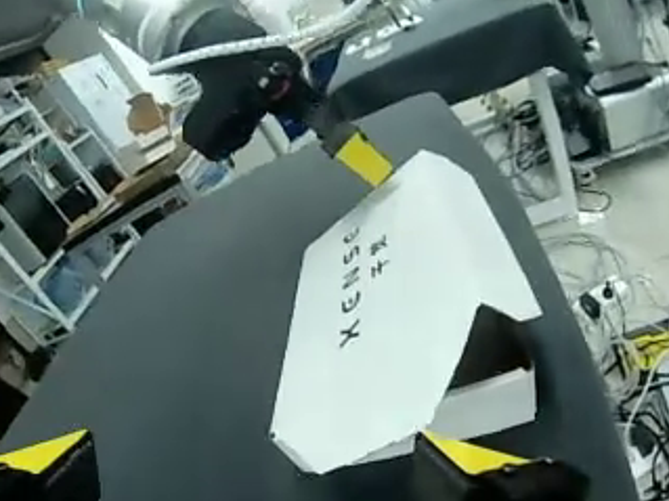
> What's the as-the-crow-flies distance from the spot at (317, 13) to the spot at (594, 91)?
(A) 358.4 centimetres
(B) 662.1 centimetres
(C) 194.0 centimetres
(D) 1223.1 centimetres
(A) 358.4 centimetres
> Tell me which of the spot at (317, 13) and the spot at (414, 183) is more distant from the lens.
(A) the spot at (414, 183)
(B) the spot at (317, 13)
(B) the spot at (317, 13)
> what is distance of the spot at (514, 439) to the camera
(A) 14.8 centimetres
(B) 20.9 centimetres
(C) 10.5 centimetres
(B) 20.9 centimetres
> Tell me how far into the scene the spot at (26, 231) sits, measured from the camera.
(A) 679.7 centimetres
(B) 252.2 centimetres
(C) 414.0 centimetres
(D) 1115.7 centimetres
(B) 252.2 centimetres
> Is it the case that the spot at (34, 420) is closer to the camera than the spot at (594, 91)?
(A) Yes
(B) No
(A) Yes
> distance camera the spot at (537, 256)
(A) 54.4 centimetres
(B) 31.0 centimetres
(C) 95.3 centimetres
(B) 31.0 centimetres
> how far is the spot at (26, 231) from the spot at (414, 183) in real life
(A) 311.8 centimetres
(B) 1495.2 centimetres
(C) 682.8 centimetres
(A) 311.8 centimetres
